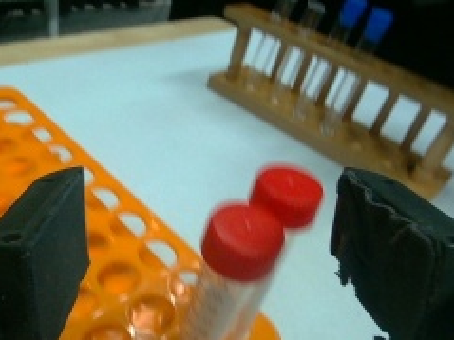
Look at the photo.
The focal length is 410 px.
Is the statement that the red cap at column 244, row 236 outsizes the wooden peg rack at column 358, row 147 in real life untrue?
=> Yes
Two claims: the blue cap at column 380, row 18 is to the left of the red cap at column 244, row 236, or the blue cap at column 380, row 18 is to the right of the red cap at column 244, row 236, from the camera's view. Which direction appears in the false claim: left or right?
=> Left
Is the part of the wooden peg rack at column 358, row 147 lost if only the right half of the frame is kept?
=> No
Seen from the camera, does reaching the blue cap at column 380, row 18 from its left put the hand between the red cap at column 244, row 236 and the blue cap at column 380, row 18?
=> Yes
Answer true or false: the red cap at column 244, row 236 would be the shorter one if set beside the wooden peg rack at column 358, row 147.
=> True
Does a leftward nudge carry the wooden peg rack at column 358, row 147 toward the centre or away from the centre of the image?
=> Toward the centre
